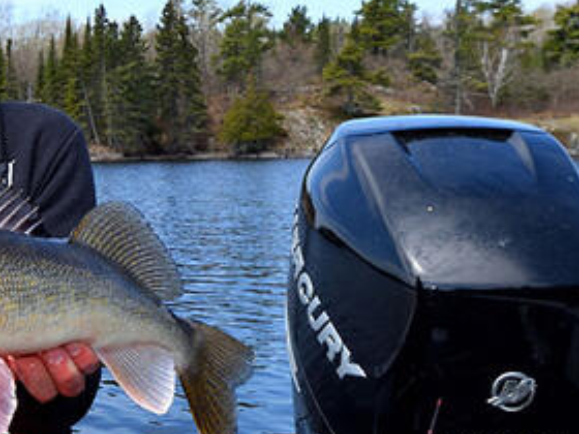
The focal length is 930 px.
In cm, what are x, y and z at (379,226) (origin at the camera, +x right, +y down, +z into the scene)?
(35, 3, 395)

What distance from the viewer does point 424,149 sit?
418cm

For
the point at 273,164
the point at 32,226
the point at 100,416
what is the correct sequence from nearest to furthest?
1. the point at 32,226
2. the point at 100,416
3. the point at 273,164

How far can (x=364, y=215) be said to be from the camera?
159 inches

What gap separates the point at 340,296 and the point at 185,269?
18.3 metres

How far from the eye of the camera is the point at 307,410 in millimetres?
4077

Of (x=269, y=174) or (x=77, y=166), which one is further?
(x=269, y=174)

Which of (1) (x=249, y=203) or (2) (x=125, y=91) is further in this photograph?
(2) (x=125, y=91)

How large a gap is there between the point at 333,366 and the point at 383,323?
296 millimetres

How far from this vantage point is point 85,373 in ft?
8.93

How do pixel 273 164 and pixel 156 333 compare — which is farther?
pixel 273 164

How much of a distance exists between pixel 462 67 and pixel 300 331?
266 ft

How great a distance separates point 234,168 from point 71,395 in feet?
209

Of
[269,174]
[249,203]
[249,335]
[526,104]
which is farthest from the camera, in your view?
[526,104]

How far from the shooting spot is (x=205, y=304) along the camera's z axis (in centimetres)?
1796

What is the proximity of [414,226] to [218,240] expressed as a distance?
79.9ft

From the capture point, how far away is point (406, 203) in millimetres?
3952

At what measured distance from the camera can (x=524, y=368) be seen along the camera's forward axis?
3677mm

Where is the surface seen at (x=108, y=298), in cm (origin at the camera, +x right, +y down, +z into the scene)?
(-53, 24, 272)

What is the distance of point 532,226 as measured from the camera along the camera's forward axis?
387cm

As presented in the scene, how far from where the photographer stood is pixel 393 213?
3.94 meters

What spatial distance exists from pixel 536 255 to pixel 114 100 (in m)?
75.7

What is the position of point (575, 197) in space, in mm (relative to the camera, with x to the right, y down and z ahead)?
(1125, -88, 4037)
